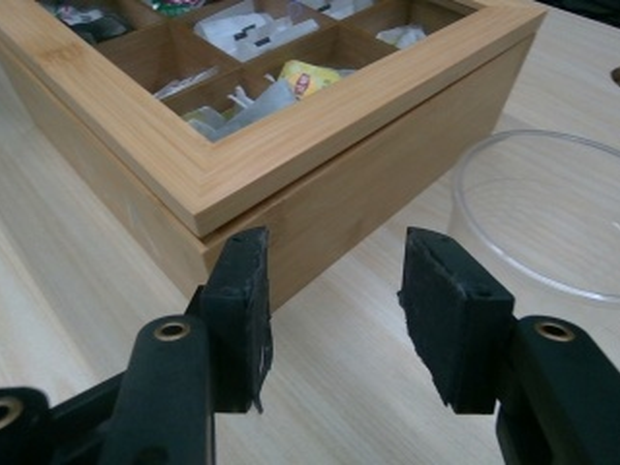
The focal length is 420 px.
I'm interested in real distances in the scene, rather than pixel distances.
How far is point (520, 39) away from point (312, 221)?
0.16 metres

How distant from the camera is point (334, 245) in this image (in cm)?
21.2

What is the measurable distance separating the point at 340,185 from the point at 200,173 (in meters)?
0.07

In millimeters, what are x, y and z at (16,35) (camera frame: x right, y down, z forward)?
(-134, -90, 187)

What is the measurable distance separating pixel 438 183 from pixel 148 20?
20.4 centimetres

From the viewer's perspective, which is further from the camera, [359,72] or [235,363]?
[359,72]

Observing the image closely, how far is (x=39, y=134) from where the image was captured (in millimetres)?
286

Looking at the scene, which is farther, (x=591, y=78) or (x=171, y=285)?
(x=591, y=78)

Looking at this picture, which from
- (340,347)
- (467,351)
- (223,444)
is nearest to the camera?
(467,351)

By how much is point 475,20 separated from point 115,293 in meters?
0.23

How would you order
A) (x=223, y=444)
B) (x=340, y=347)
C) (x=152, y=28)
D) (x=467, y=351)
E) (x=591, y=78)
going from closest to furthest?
(x=467, y=351) → (x=223, y=444) → (x=340, y=347) → (x=152, y=28) → (x=591, y=78)

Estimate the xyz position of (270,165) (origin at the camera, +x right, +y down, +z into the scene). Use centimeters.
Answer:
(-1.3, -2.2, 13.7)

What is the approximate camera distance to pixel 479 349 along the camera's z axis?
72mm

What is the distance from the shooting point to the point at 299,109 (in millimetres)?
158

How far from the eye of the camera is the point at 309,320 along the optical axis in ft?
0.67

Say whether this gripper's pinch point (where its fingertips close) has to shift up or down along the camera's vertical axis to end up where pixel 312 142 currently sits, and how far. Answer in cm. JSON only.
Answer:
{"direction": "up", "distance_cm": 3.8}

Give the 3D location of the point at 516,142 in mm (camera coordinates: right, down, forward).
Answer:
(73, -32, 150)

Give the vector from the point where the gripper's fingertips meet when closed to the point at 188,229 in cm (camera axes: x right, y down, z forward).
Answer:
(-4.7, -0.7, 3.0)

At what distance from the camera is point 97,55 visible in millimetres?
176

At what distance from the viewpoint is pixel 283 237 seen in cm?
16.9

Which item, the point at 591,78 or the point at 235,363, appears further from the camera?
the point at 591,78

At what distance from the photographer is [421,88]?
0.18m

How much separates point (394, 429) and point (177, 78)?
0.755ft

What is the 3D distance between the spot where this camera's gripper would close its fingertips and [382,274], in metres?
0.12

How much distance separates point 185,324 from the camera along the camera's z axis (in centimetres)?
7.0

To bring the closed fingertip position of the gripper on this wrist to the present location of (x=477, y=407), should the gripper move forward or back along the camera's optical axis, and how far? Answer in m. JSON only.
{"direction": "back", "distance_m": 0.037}

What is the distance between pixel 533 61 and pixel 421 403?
12.78 inches
